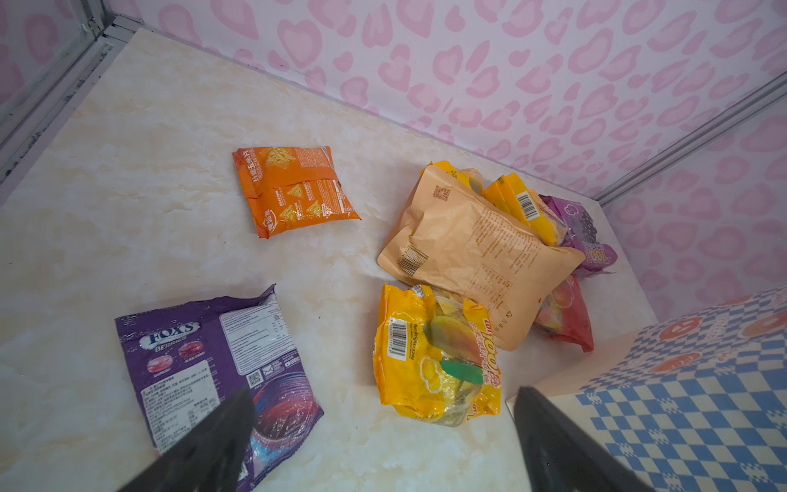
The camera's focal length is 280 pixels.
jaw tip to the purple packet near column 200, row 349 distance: 0.23 m
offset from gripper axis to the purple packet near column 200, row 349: 0.16 m left; 0.10 m down
